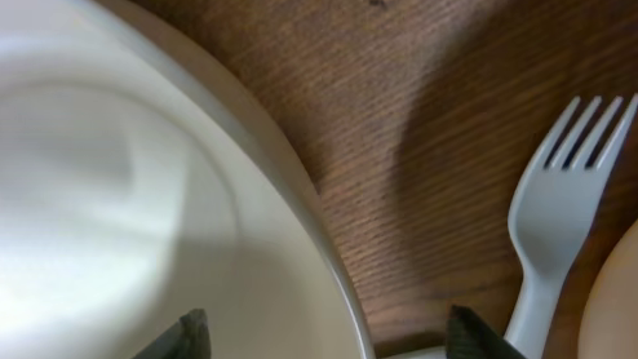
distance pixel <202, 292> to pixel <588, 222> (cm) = 12.7
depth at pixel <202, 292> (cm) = 14.2
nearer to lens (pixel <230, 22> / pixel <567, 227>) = pixel <230, 22>
